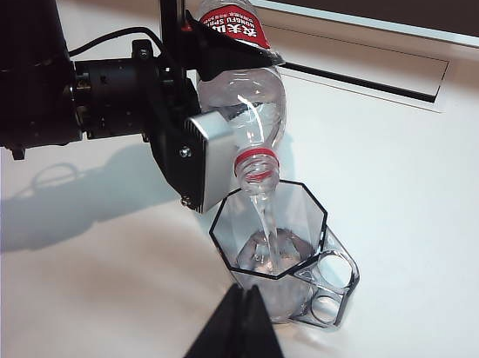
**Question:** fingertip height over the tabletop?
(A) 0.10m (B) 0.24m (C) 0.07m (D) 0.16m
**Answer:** (B)

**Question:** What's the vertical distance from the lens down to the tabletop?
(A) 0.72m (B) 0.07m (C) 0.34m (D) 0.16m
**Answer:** (C)

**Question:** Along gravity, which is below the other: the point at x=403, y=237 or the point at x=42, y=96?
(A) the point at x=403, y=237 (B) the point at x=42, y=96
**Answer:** (A)

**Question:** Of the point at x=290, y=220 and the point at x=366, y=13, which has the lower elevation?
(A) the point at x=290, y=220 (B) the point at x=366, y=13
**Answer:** (B)

